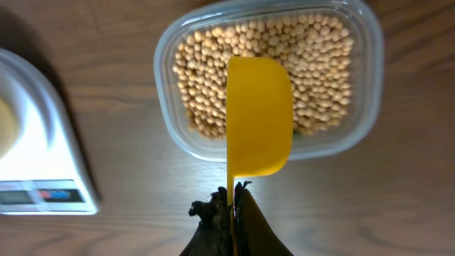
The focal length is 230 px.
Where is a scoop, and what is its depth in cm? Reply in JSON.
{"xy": [259, 119], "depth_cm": 10.1}
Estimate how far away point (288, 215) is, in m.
0.287
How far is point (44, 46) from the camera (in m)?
0.251
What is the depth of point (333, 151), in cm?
18.0
